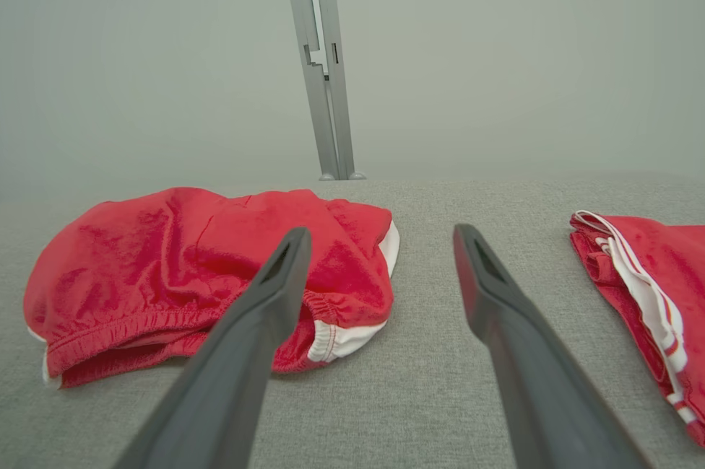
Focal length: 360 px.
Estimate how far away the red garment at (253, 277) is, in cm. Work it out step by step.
Actual size ≈ 24.8 cm
Edge pixels: (25, 294), (390, 268)
Apparent size = √((390 - 25)² + (294 - 268)²) = 366 px
Depth = focal length · actual size / apparent size = 360 · 24.8 / 366 = 24.4 cm
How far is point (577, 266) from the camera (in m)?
0.29
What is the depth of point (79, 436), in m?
0.20
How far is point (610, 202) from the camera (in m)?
0.38
